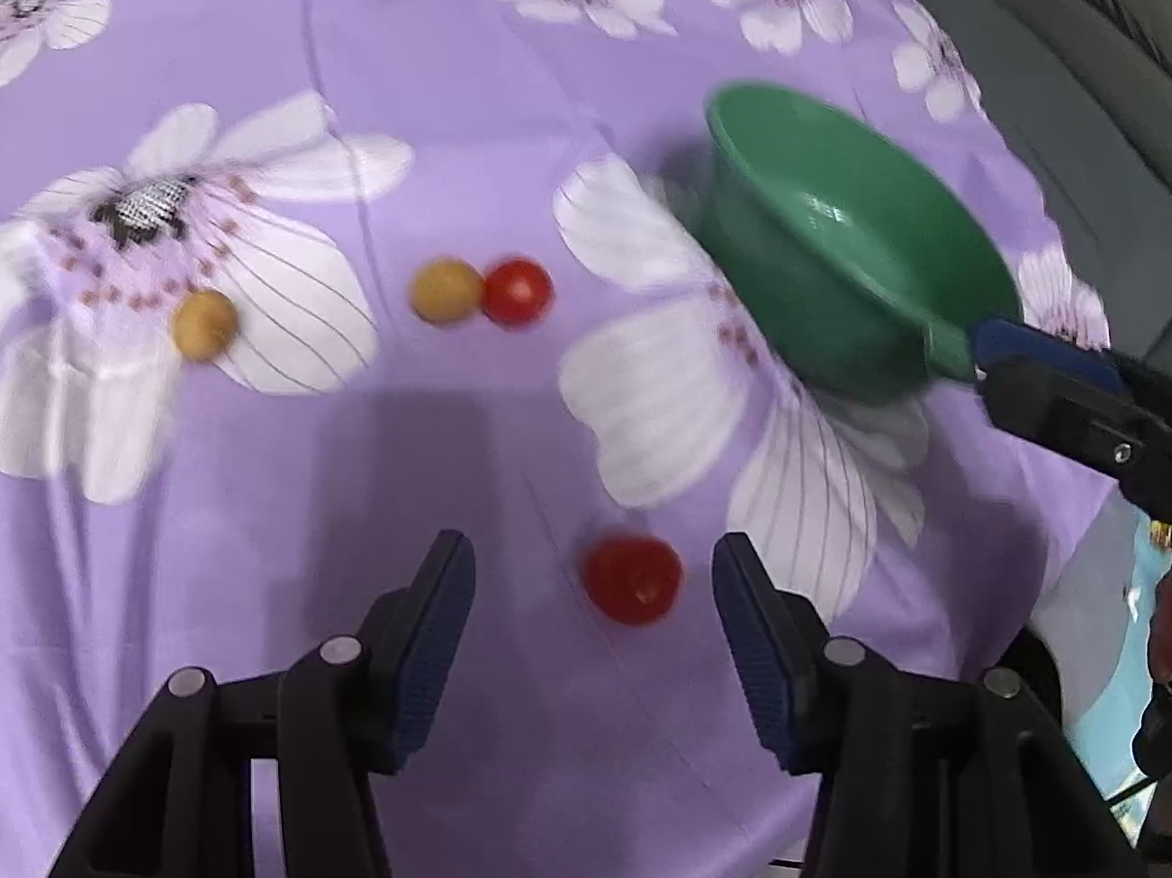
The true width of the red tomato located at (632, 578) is 29 mm.
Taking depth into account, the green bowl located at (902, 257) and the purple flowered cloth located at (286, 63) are 440 mm apart.
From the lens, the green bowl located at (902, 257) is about 332 mm away.
